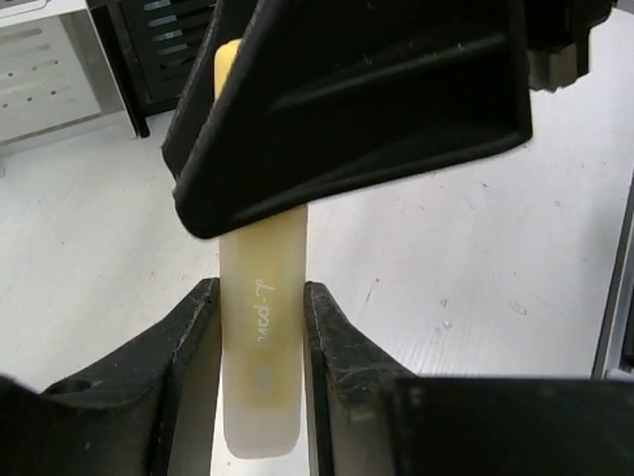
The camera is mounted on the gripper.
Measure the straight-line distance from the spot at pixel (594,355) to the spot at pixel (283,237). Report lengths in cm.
31.4
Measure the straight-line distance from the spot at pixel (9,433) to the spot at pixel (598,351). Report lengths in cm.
39.2
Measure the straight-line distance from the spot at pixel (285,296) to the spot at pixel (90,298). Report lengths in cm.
25.1
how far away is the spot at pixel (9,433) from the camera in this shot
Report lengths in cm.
4.1
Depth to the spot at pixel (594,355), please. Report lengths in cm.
36.0
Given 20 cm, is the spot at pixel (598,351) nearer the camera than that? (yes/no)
no
